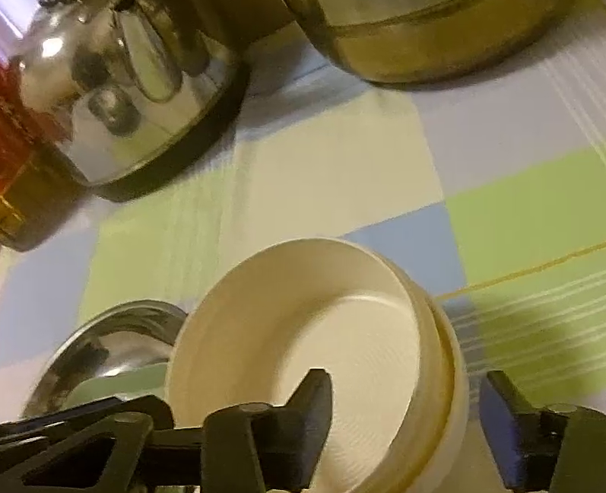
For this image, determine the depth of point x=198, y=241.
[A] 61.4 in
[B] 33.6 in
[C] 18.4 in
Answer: C
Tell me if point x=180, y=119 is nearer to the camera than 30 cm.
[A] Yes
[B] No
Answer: B
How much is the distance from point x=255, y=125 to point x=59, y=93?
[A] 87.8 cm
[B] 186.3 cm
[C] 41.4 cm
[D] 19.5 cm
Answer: D
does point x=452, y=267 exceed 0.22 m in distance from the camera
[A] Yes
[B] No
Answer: A
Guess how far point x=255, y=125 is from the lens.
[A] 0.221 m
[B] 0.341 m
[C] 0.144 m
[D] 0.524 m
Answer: D
